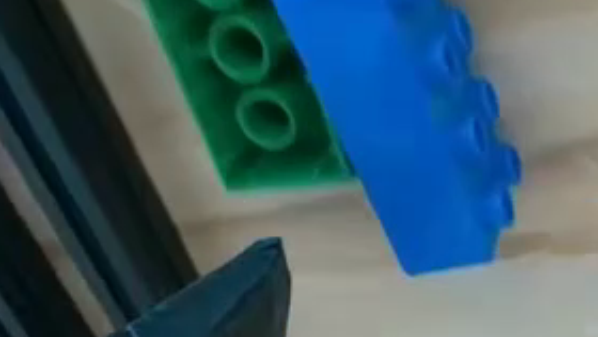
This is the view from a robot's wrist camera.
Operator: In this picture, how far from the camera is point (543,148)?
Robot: around 15.0 cm
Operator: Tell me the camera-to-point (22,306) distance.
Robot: around 22.8 cm
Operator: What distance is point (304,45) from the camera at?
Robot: around 12.3 cm
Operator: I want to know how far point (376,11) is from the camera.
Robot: around 11.5 cm
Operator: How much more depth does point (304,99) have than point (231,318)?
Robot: around 6.6 cm
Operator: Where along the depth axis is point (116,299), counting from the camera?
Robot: around 20.8 cm
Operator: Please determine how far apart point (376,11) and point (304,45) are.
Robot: around 1.5 cm
